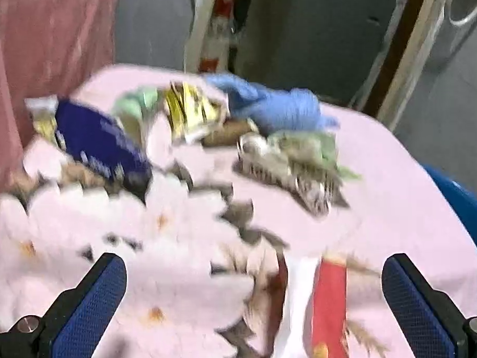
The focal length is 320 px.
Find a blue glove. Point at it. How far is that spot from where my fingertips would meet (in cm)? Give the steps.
Where the fingertips would meet: at (250, 249), depth ≈ 13.1 cm
Blue glove: at (274, 110), depth ≈ 32.6 cm
Ahead = object depth − fingertip depth = 32.6 − 13.1 = 19.5 cm
Right of the fingertips ≈ 2.4 cm
Down from the fingertips ≈ -9.2 cm
Straight-line distance = √(ahead² + right² + down²) = √(19.5² + 2.4² + (-9.2)²) = 21.7 cm
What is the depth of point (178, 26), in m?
0.763
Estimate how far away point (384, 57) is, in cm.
108.1
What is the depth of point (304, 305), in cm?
17.9
